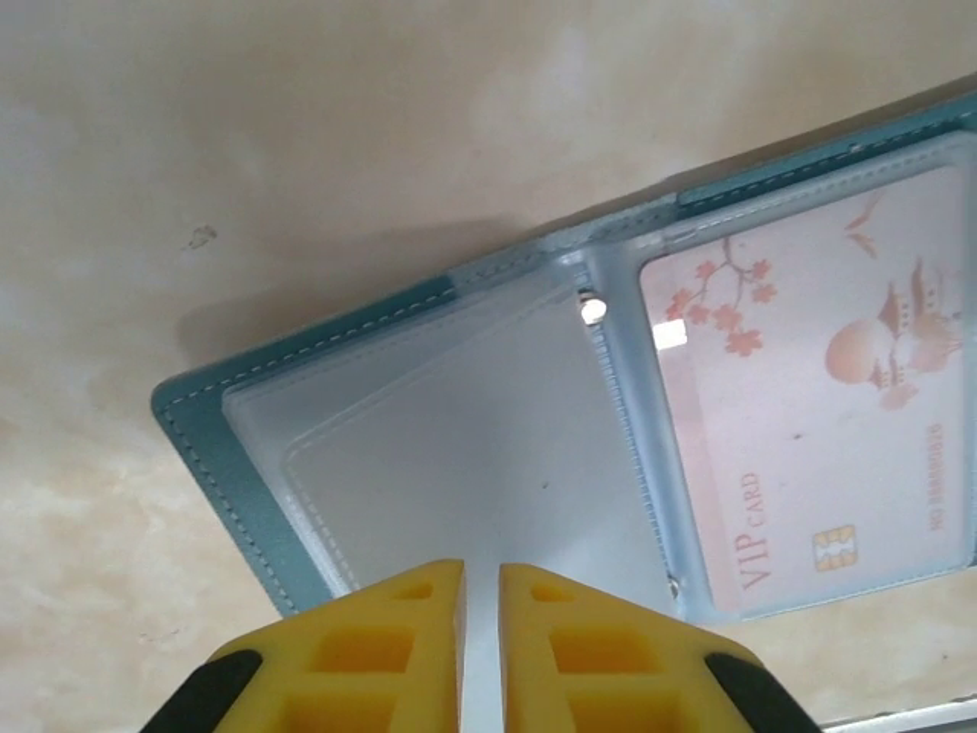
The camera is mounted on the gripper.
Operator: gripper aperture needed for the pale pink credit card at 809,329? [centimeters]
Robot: Around 5.5 cm
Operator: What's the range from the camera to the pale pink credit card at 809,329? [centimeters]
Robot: Around 10.8 cm
